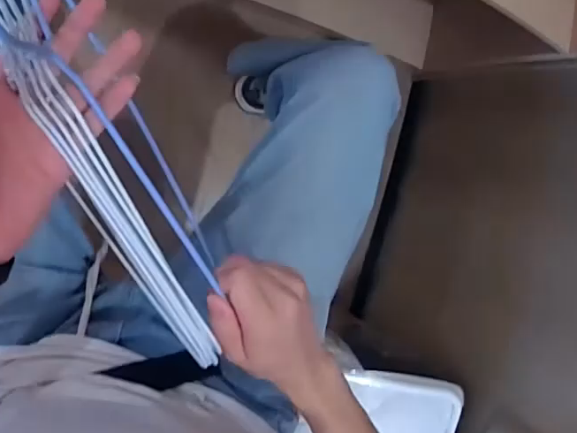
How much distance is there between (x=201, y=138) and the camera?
100.6 cm

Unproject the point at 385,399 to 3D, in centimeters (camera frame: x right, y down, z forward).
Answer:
(13.5, 23.6, 68.7)

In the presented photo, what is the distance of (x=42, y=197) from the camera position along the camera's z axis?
0.298 meters

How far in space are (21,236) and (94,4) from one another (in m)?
0.146

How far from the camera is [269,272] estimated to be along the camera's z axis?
39.1 centimetres

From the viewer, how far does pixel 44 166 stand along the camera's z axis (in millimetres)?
297

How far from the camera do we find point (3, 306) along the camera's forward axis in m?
0.444

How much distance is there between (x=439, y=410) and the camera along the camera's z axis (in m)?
0.712

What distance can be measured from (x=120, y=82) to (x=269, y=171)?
25.8 cm

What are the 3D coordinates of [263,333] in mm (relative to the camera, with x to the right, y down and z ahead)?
(-17, 82, 379)

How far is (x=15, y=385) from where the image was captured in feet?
1.354

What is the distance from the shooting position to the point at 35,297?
0.463m

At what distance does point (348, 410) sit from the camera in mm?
447

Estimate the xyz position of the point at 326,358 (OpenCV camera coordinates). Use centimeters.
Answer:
(3.3, 11.4, 43.4)

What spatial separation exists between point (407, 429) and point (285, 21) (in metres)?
0.747
